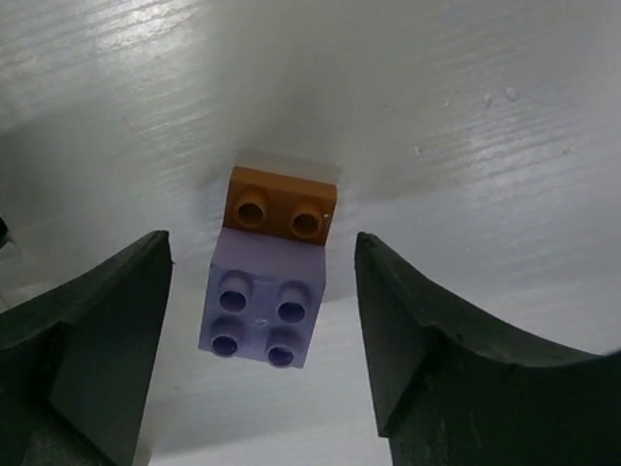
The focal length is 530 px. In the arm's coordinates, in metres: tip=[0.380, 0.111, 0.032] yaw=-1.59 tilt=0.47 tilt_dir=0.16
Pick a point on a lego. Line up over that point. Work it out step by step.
Lego: pixel (265, 286)
Spot straight below the gripper: (260, 246)
Offset right in the image ≈ 0.002 m
Offset up in the image ≈ -0.007 m
Image right, in the arm's axes = (cos(yaw), sin(yaw)) = (cos(-1.59), sin(-1.59)) = (-0.019, -1.000)
Image up, in the arm's axes = (-sin(yaw), cos(yaw)) = (1.000, -0.019)
Move = offset right × image right + offset up × image up = 0.002 × (-0.019, -1.000) + (-0.007) × (1.000, -0.019) = (-0.007, -0.002) m
Goal = tip + move = (0.380, 0.111) + (-0.007, -0.002) = (0.373, 0.109) m
Length of the move = √((-0.007)² + (-0.002)²) = 0.007 m
Lined up before the move (within 0.02 m)? 0.007 < 0.02, so yes
